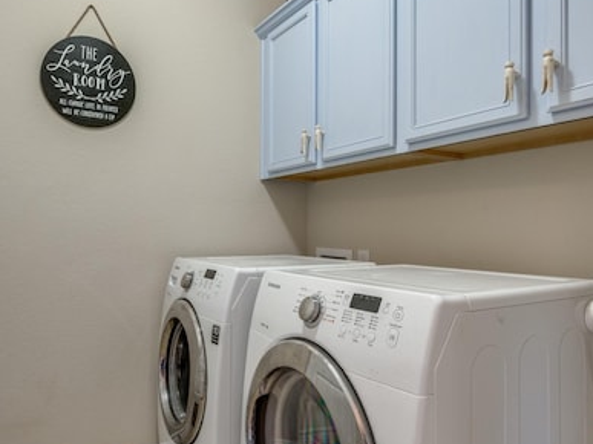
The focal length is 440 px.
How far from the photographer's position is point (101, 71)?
187 cm

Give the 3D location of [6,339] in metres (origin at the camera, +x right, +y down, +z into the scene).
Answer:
(-1.17, 0.48, 1.66)

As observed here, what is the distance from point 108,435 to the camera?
188cm

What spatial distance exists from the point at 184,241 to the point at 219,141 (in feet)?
1.76

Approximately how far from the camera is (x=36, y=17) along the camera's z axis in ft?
5.70

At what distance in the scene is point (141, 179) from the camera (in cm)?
199

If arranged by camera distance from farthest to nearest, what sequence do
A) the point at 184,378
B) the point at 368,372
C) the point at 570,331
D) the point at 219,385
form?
1. the point at 184,378
2. the point at 219,385
3. the point at 570,331
4. the point at 368,372

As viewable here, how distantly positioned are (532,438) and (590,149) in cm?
85

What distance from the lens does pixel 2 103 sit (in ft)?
5.46

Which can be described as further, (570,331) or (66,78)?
(66,78)

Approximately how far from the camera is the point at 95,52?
1853 millimetres

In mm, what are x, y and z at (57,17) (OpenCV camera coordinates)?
(-1015, -865, 1788)

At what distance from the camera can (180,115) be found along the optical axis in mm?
2109

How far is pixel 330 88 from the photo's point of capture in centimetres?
188

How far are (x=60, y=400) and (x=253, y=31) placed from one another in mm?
2012

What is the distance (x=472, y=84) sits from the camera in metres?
1.34

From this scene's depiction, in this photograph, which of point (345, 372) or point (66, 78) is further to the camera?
point (66, 78)

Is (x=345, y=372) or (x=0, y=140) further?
(x=0, y=140)

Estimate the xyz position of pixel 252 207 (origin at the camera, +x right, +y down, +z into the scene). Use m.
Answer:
(-0.24, -0.08, 2.33)

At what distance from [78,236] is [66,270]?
6.0 inches

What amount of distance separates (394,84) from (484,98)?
0.36 meters

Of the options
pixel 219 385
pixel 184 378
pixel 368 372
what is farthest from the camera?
pixel 184 378

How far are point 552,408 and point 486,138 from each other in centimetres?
74
